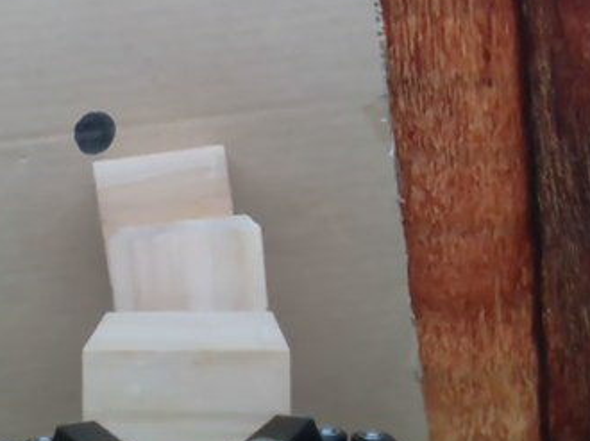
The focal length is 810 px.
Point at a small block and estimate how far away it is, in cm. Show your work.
Pixel: (156, 188)
Edges: (99, 200), (228, 182)
Span in pixels = sqrt((228 - 99)^2 + (200 - 182)^2) = 130 px
Physical span: about 5.9 cm
Depth = focal length * physical span / span in pixels = 810 * 5.9 / 130 = 36.8 cm
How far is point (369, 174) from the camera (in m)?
0.430
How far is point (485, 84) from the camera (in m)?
0.434
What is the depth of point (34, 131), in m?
0.421
